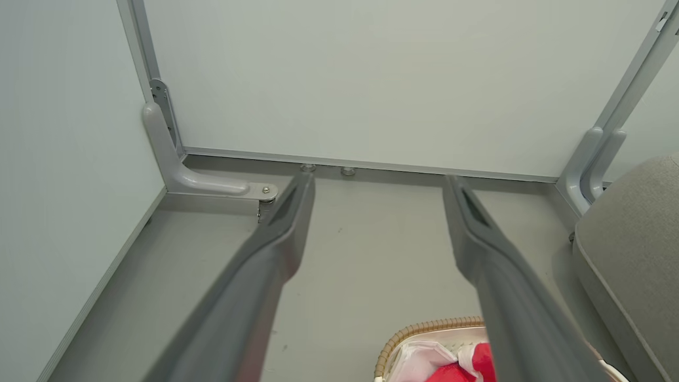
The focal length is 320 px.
### how far away is the surface at <153, 200> from the camera in this shot
65.5 centimeters

### For this image, determine the depth of the surface at <252, 124>.
76.6 centimeters

### Where along the depth axis is the surface at <156, 193>, counting from the camera?
66.5 centimeters

### Of the surface at <668, 205> and the surface at <121, 228>, which is a longer way from the camera?
the surface at <121, 228>

### I need to know which of the surface at <145, 138> and the surface at <62, 371> is farther from the camera.
the surface at <145, 138>

